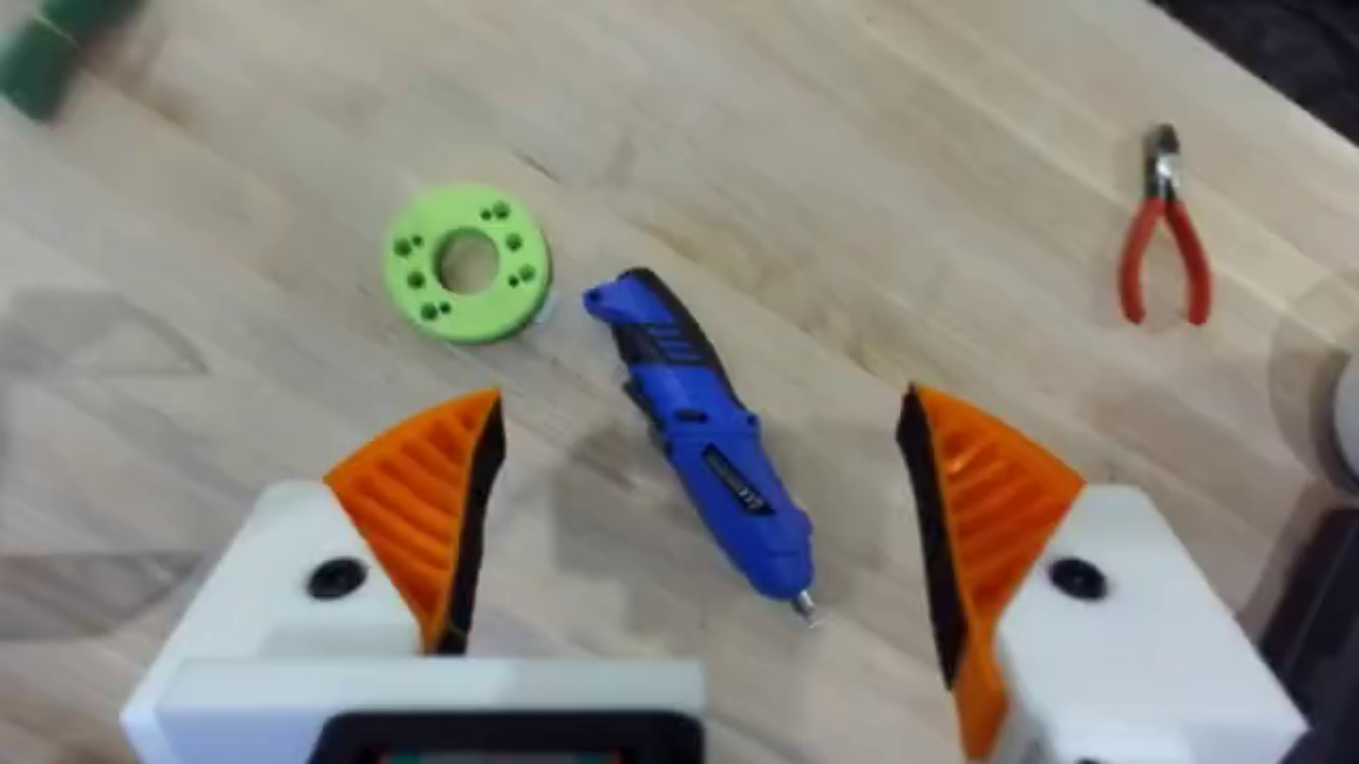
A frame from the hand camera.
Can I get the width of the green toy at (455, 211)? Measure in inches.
Approximately 3.5 inches.
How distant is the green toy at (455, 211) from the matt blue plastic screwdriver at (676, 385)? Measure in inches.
6.2 inches or so.
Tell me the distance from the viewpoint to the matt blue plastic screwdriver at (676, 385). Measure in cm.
42.0 centimeters or so.
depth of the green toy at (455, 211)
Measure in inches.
Roughly 17.0 inches.
